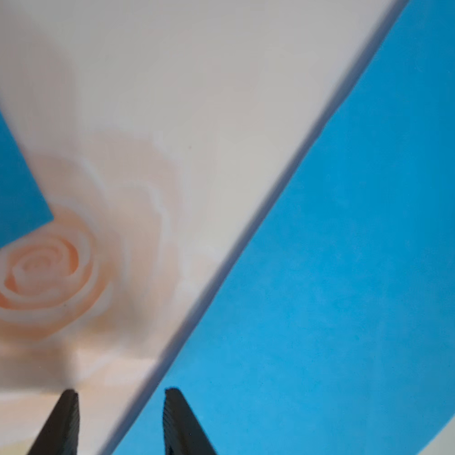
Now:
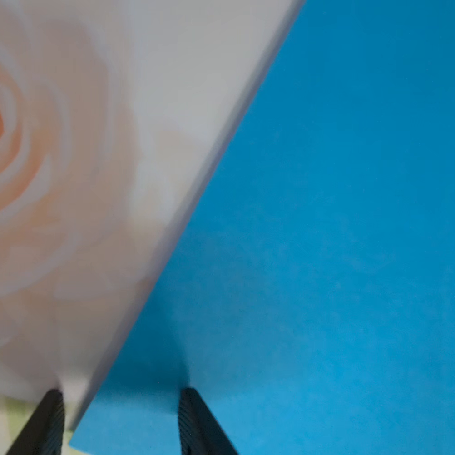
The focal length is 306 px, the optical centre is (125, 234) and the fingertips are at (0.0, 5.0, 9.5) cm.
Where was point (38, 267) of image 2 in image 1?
[93, 363]
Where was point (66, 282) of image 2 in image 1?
[114, 373]
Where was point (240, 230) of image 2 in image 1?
[240, 319]
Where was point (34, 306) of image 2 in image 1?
[87, 393]
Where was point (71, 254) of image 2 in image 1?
[120, 351]
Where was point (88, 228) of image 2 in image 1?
[135, 330]
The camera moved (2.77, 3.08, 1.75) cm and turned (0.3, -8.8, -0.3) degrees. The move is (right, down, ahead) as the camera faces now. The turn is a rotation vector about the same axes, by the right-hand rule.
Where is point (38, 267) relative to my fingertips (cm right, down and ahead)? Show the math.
In image 1: (93, 363)
Lens distortion: small
With the camera's turn undone = (93, 363) rotated by (-0.3, 8.8, 0.3) degrees = (139, 364)
Parallax in x = 139 - 38 = 101 px
Pixels from centre = 139 - 125 = 14 px
Depth = (focal length * move right - pixels from centre * move ahead) / parallax = (306 * 2.77 - 14 * 1.75) / 101 = (847.62 - 24.5) / 101 = 823.12 / 101 = 8.1 cm
Right of the camera = (x - centre x) * depth / focal length = (38 - 125) * 8.1 / 306 = -2.3 cm
Down from the camera = (y - centre y) * depth / focal length = (267 - 234) * 8.1 / 306 = 0.9 cm
Offset = (right, down, depth) - fingertips = (-2.3, 0.9, 8.1) - (0.0, 5.0, 9.5) = (-2.3, -4.1, -1.4) cm
Would closing now pinch that exact spot? no
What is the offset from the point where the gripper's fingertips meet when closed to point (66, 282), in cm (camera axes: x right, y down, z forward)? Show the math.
In image 1: (114, 373)
Lens distortion: small
With the camera's turn undone = (114, 373) rotated by (-0.3, 8.8, 0.3) degrees = (160, 376)
Parallax in x = 160 - 66 = 94 px
Pixels from centre = 160 - 125 = 35 px
Depth = (focal length * move right - pixels from centre * move ahead) / parallax = (306 * 2.77 - 35 * 1.75) / 94 = (847.62 - 61.25) / 94 = 786.37 / 94 = 8.4 cm
Right of the camera = (x - centre x) * depth / focal length = (66 - 125) * 8.4 / 306 = -1.6 cm
Down from the camera = (y - centre y) * depth / focal length = (282 - 234) * 8.4 / 306 = 1.3 cm
Offset = (right, down, depth) - fingertips = (-1.6, 1.3, 8.4) - (0.0, 5.0, 9.5) = (-1.6, -3.7, -1.1) cm
Would closing now pinch that exact spot? no
